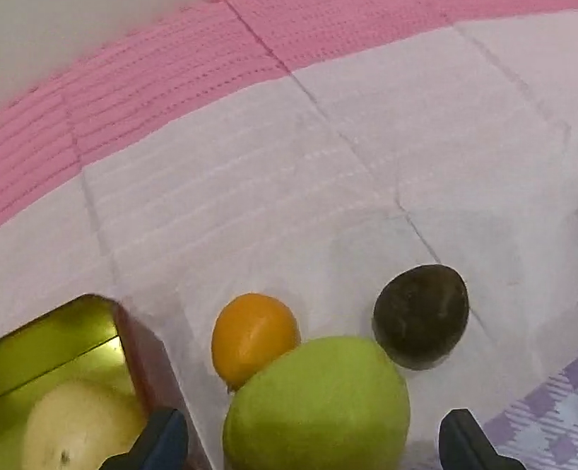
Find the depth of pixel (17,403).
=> 19.3 centimeters
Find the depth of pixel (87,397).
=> 15.2 centimeters
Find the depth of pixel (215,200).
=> 24.1 centimeters
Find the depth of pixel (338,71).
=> 28.6 centimeters
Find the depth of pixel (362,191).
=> 23.3 centimeters
